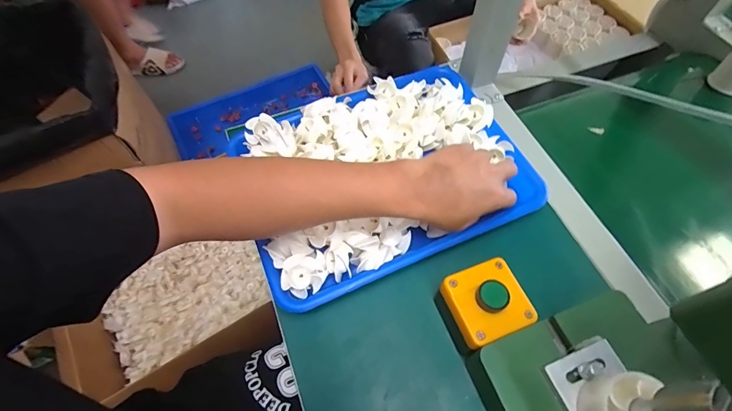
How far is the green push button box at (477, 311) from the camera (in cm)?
36.8
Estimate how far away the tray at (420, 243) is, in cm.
45.1
